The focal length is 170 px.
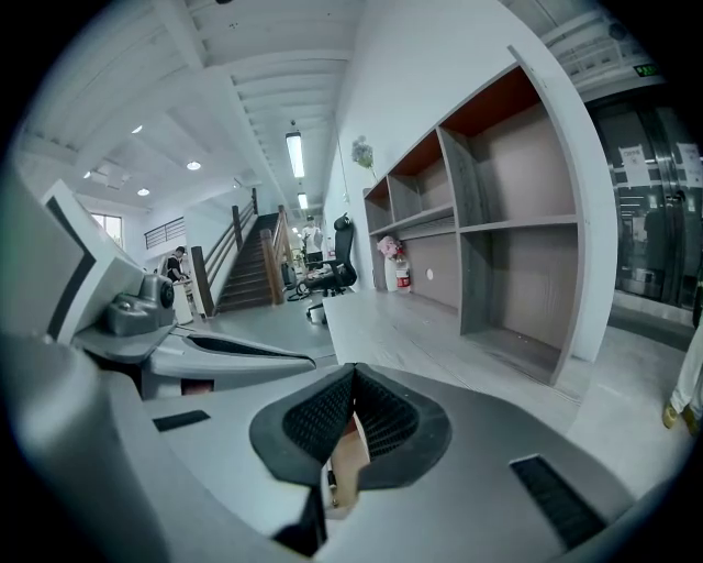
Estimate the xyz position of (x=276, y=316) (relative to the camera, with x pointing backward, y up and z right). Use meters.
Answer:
(-2.170, -0.470, -1.099)

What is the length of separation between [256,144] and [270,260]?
180.5 centimetres

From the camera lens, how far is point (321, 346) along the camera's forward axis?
1277mm

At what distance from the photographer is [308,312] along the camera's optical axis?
6.435 feet

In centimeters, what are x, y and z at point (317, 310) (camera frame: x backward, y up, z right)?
(-194.2, -33.7, -44.0)

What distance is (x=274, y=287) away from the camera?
266.4 cm

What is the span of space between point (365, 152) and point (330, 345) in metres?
1.340

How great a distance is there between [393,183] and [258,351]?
708 millimetres

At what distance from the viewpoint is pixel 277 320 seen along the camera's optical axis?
1.999 m

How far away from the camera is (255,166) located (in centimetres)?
223.6

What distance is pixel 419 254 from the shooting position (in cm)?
72.9

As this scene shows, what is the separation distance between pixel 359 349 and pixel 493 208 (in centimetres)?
52.5

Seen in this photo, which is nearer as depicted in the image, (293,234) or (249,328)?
(249,328)

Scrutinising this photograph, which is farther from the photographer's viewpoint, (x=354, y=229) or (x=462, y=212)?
(x=354, y=229)

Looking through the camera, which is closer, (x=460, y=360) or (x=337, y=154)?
(x=460, y=360)

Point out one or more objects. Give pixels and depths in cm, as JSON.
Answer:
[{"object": "desk", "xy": [374, 320], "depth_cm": 59.0}]

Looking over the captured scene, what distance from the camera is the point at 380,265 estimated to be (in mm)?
948

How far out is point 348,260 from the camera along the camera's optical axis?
180.9 centimetres
